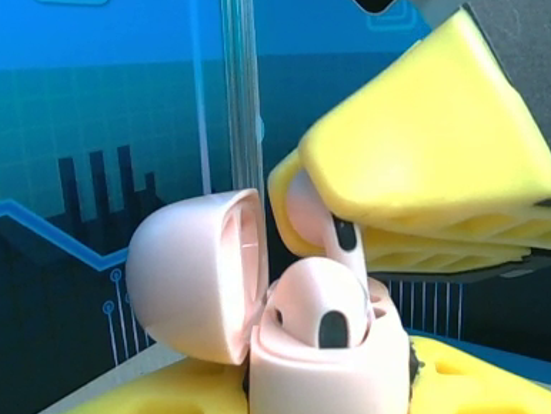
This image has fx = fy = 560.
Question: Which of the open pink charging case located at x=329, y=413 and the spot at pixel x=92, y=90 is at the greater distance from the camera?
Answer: spot at pixel x=92, y=90

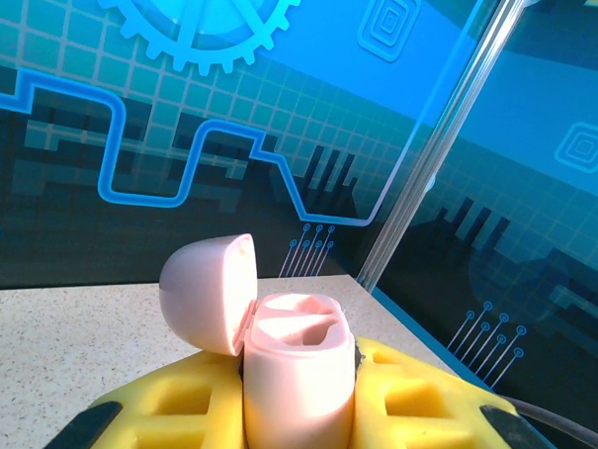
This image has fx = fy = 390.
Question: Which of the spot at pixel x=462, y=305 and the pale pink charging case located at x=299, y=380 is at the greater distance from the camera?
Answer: spot at pixel x=462, y=305

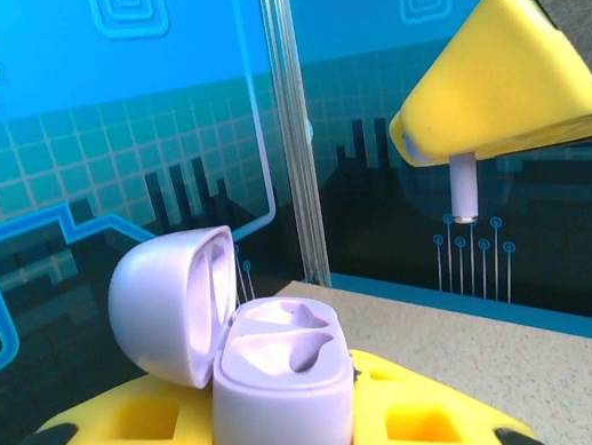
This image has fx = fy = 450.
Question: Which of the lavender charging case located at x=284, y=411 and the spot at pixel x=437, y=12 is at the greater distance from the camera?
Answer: spot at pixel x=437, y=12

